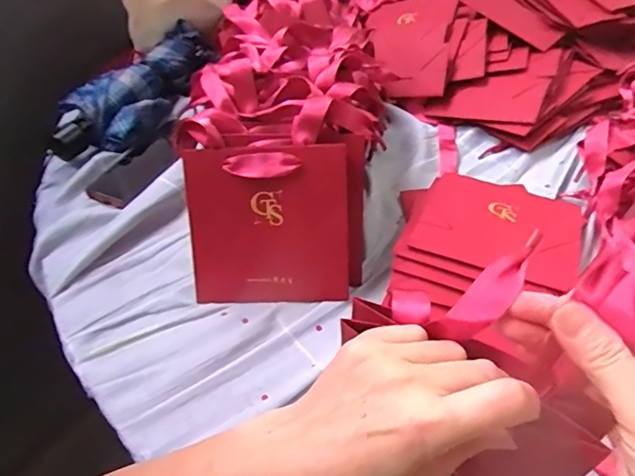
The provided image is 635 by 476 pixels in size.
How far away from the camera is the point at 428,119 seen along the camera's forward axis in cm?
64.5

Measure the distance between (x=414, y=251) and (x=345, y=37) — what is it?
0.303 m

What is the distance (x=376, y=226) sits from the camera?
507mm

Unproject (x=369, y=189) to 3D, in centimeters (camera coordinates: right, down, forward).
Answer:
(5.7, -5.3, 53.8)

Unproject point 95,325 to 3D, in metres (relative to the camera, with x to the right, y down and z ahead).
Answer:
(-0.199, 0.078, 0.436)

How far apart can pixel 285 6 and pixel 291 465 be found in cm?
55.1

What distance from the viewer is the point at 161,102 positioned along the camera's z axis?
2.119ft

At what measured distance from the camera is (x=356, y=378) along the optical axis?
0.755ft

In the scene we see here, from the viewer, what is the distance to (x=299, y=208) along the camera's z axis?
0.421 m

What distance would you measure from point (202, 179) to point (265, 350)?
155mm

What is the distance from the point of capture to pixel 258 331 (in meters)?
0.424

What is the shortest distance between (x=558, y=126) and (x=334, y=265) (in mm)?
358

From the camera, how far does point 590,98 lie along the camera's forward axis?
620 mm

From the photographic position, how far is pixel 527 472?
32.6 cm

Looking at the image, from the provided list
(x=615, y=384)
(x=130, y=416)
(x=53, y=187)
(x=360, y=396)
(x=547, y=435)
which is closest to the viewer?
(x=615, y=384)

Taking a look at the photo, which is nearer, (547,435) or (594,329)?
(594,329)

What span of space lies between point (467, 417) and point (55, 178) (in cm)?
55.7

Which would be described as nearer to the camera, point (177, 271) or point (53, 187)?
point (177, 271)

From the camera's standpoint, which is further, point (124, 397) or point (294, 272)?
point (294, 272)

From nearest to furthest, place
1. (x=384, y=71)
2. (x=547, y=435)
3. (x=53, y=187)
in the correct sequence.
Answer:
(x=547, y=435) → (x=384, y=71) → (x=53, y=187)

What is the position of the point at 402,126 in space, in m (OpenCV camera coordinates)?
(0.110, -0.144, 0.631)

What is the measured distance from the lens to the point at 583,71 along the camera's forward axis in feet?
2.126

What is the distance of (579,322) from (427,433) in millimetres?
82
